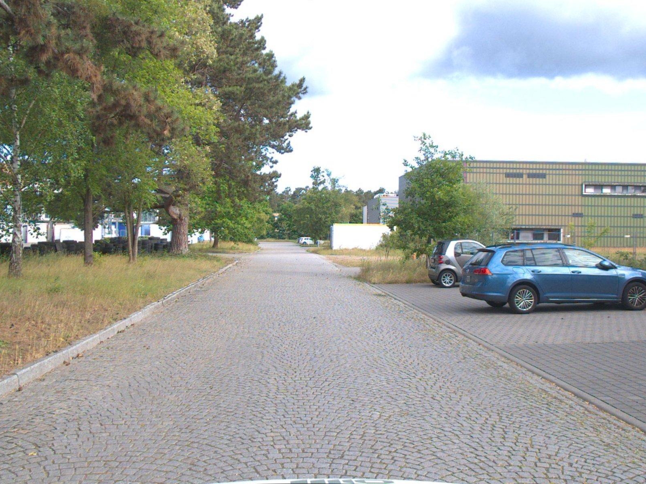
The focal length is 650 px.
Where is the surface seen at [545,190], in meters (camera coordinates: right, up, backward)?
(26.63, 5.86, -78.63)

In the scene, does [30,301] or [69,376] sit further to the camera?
[30,301]

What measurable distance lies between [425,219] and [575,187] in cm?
5987

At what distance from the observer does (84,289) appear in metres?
13.1

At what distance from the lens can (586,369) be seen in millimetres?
8528

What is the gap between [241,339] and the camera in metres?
9.78

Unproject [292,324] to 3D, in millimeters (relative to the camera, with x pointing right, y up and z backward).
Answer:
(-540, -1378, -11380)

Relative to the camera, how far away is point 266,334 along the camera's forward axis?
10.2 meters

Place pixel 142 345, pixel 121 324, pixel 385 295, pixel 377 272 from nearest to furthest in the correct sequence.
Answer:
pixel 142 345 → pixel 121 324 → pixel 385 295 → pixel 377 272

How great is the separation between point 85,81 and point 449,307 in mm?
9540

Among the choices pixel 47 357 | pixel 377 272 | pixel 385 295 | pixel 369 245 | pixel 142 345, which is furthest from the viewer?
pixel 369 245

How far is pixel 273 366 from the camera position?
305 inches

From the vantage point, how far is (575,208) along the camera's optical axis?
7911cm

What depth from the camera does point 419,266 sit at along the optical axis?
2535 centimetres

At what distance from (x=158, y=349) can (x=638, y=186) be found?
82.0m

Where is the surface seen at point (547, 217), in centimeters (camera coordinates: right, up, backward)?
(2692, 279, -7885)

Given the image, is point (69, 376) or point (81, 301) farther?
point (81, 301)

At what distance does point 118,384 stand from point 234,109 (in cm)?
2557

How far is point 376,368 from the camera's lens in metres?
7.74

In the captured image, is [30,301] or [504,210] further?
[504,210]

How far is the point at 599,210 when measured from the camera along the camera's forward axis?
260 feet

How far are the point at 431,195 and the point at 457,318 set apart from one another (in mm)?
12452

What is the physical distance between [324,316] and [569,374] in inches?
219
